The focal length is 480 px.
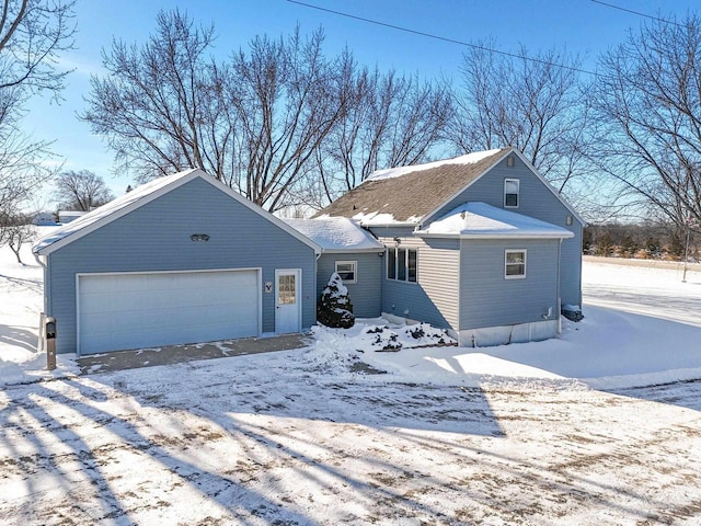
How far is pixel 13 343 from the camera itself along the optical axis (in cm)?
1209

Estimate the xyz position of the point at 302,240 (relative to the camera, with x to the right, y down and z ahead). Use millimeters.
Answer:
(-1362, -642, 13750)

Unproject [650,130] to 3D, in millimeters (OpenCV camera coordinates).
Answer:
(10862, -4786, 17438)

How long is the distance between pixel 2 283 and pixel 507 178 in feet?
85.1

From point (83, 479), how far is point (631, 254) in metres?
49.7

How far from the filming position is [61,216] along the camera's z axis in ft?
181

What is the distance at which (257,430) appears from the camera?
7141mm

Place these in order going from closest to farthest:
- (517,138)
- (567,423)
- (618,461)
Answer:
(618,461) < (567,423) < (517,138)

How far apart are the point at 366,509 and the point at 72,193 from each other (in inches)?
3294

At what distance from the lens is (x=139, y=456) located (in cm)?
617

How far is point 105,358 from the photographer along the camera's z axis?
1068cm

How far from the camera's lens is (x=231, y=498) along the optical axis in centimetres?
521

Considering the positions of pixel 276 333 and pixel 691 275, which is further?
pixel 691 275

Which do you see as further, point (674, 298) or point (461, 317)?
point (674, 298)

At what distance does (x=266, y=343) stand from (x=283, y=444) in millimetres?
5986

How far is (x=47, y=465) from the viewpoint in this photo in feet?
19.3

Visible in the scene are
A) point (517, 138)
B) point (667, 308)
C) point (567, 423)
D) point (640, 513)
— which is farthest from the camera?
point (517, 138)

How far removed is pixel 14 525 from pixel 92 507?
0.66 metres

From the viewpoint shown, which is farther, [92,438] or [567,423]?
[567,423]

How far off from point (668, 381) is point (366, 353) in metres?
6.74

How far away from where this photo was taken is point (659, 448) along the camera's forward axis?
689 centimetres

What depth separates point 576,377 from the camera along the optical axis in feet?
34.9

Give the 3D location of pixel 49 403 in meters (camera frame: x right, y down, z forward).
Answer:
(-5.02, 2.35, 8.02)
